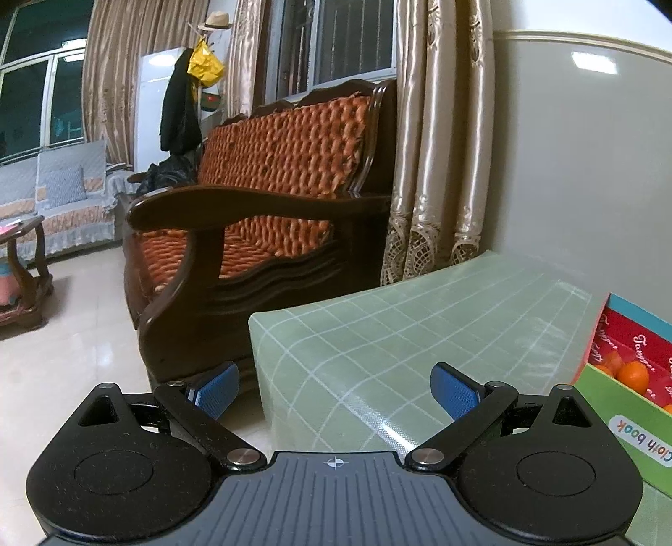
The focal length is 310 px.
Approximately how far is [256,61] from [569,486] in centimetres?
197.3

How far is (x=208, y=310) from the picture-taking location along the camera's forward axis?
0.57 m

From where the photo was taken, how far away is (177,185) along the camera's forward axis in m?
1.53

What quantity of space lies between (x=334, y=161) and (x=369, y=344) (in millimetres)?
635

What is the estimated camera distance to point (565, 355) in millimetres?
263

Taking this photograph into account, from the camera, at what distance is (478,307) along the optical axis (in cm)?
35.4

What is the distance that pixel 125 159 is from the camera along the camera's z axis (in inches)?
90.40

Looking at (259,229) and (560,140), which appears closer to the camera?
(560,140)

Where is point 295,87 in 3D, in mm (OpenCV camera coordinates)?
(-215, -1112, 1461)

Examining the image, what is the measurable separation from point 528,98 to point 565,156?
0.514ft

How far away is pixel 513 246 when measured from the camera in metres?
0.62

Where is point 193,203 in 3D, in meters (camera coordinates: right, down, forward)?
(-0.228, -0.138, 0.456)

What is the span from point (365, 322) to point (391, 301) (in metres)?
0.06

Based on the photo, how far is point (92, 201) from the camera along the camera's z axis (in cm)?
175.9

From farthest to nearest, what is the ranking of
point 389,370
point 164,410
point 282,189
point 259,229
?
point 259,229 → point 282,189 → point 389,370 → point 164,410

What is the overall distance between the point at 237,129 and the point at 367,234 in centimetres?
112.5

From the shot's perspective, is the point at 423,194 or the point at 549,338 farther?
the point at 423,194

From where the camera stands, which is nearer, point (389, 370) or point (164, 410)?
point (164, 410)

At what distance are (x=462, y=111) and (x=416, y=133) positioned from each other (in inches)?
4.70

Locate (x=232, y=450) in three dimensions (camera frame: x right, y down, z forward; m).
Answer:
(-0.023, 0.036, 0.062)

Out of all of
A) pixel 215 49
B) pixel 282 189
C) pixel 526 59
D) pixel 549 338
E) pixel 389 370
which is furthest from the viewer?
pixel 215 49

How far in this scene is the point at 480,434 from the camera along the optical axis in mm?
66

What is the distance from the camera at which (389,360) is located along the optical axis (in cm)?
25.3
